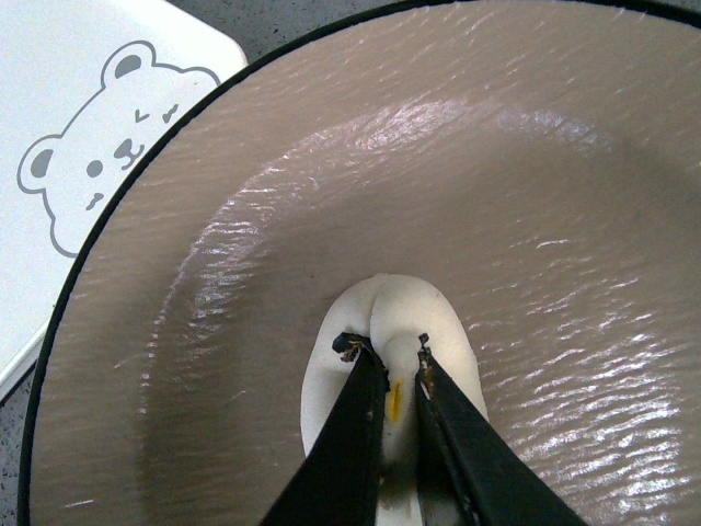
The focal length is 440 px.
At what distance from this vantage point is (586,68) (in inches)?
4.52

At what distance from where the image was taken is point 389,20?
0.129m

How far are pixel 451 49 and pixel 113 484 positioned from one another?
0.156 meters

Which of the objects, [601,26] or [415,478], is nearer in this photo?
[415,478]

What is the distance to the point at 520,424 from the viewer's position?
10.9 cm

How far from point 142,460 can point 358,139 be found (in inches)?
4.52

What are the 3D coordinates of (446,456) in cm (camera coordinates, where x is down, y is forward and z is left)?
(3.0, 7.1, -1.6)

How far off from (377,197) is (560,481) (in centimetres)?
9.1

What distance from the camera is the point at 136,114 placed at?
8.72 inches

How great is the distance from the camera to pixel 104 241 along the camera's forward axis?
134 mm

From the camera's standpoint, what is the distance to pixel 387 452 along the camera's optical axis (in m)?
0.079

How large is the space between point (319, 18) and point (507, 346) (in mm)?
178

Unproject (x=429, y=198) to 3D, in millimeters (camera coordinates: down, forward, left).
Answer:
(-22, 134, -24)

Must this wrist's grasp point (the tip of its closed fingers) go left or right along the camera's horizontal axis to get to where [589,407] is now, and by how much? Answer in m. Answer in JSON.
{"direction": "right", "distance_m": 0.050}

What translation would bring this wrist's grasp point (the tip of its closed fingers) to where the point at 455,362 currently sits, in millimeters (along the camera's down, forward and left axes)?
(0, 1, -16)

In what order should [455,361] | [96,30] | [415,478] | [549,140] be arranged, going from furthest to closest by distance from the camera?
1. [96,30]
2. [549,140]
3. [455,361]
4. [415,478]

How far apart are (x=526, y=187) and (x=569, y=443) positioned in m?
0.069

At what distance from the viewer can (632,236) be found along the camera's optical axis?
113mm

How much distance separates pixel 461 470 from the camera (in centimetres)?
6.6

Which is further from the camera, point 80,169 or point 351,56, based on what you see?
point 80,169

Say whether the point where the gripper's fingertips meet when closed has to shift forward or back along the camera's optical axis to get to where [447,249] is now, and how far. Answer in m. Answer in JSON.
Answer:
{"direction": "forward", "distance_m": 0.027}

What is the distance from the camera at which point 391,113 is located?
0.443 feet

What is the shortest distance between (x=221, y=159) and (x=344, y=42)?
53 mm

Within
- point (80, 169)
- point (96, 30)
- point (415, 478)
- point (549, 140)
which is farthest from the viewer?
point (96, 30)

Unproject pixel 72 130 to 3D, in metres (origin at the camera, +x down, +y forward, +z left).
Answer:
(-0.074, 0.231, 0.148)

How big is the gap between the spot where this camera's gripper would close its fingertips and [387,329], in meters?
0.012

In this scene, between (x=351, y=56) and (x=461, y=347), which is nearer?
(x=461, y=347)
